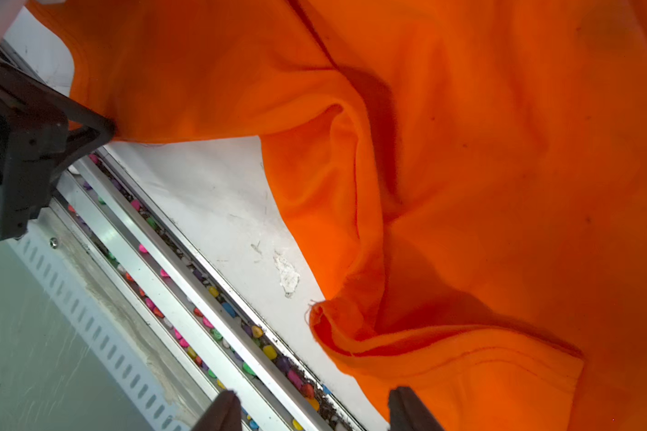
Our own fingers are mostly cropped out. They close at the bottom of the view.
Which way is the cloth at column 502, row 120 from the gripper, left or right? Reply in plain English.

Going by the photo, right.

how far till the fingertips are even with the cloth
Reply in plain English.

It's 8.7 cm.

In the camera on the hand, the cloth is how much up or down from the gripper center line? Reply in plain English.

Looks like 6.6 cm up.

